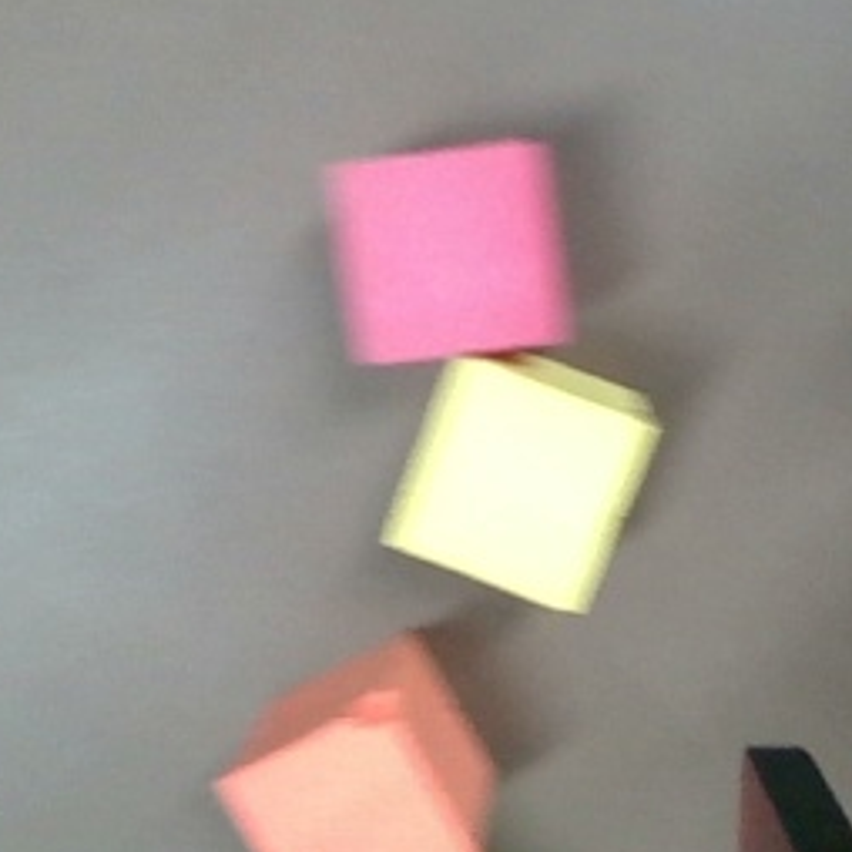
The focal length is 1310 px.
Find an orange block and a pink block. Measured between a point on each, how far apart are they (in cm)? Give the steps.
Orange block: pixel (353, 793), depth: about 40.1 cm
Pink block: pixel (451, 259), depth: about 38.5 cm
Difference in the image plane: about 16.6 cm
Depth difference = 40.1 - 38.5 = 1.6 cm
Straight-line distance = sqrt(difference in the image plane^2 + depth difference^2) = sqrt(16.6^2 + 1.6^2) = 16.7 cm
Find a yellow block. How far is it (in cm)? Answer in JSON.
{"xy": [535, 451], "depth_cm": 38.8}
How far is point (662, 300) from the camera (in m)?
0.440
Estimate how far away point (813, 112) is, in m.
0.430
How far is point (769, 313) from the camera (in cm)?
43.8
